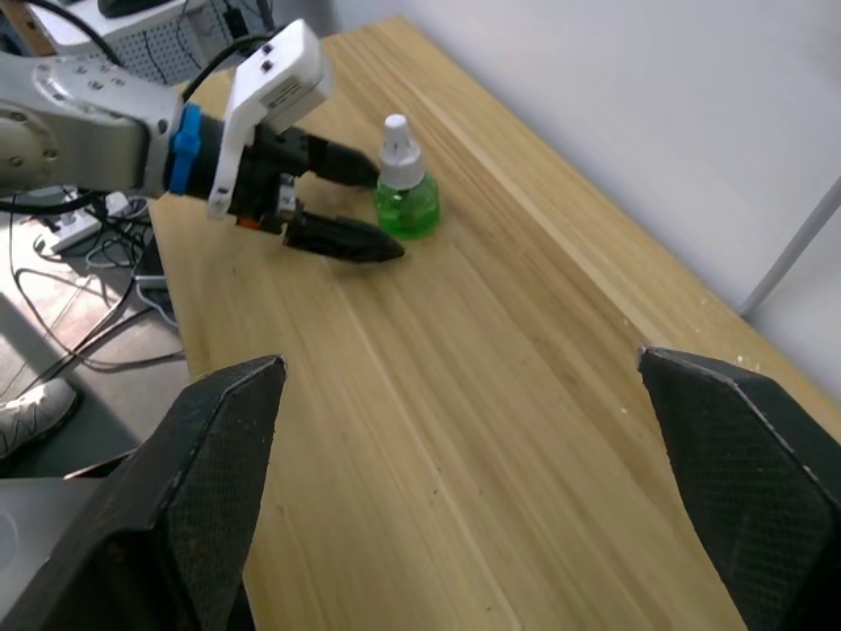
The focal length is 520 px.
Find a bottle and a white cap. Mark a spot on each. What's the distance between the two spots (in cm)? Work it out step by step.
Bottle: pixel (408, 203), depth ≈ 33.1 cm
White cap: pixel (401, 171), depth ≈ 31.6 cm
Difference across the image ≈ 1.7 cm
Depth difference = 33.1 − 31.6 = 1.5 cm
Total distance = √(difference across the image² + depth difference²) = √(1.7² + 1.5²) = 2.3 cm
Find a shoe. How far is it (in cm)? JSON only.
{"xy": [30, 417], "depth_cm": 103.0}
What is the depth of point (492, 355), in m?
0.29
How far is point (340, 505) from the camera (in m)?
0.24
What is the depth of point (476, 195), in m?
0.37
